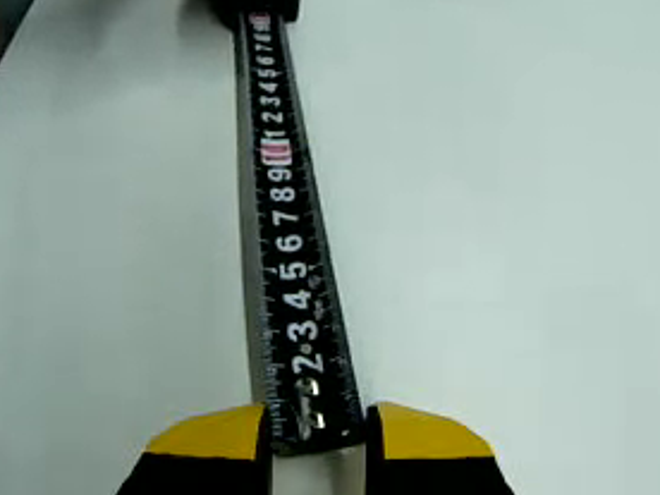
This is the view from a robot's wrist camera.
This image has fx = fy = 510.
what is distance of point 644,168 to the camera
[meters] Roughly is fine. 0.18
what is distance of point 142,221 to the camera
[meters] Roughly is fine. 0.18
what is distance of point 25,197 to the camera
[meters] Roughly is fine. 0.19
